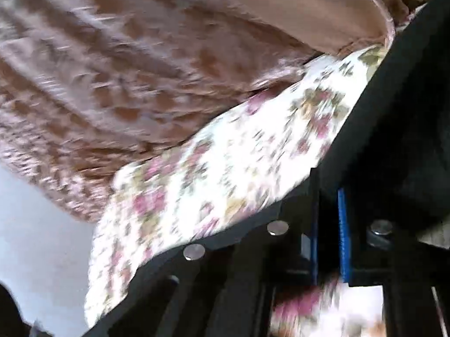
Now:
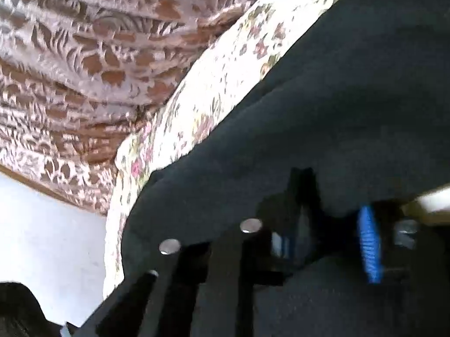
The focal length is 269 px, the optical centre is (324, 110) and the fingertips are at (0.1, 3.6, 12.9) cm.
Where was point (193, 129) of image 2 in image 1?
[226, 208]
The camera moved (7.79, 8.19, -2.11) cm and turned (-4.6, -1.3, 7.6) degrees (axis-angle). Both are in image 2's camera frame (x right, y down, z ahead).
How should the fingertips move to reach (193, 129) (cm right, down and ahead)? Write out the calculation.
In image 1: (226, 208)
Lens distortion: too large to triangulate
Depth by eye ≈ 31.6 cm
Right of the camera ≈ -16.8 cm
Down from the camera ≈ 2.4 cm
From the fingertips = (right, down, depth) - fingertips = (-16.8, 2.4, 31.6) - (0.1, 3.6, 12.9) = (-16.9, -1.2, 18.7) cm
If I closed now, would that point be between the fingertips? no
